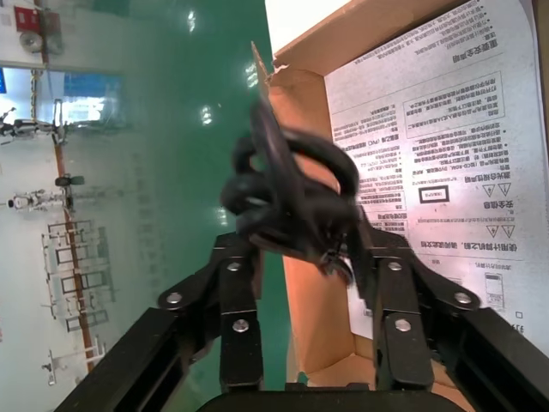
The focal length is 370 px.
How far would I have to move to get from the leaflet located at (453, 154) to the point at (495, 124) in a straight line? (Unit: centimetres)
about 2.9 centimetres
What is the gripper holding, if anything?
a bundled black cable
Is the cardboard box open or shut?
The cardboard box is open.
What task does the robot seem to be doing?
packing or unpacking a cardboard box
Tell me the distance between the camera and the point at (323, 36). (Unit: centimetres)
about 25.6 centimetres
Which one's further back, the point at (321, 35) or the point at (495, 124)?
the point at (321, 35)
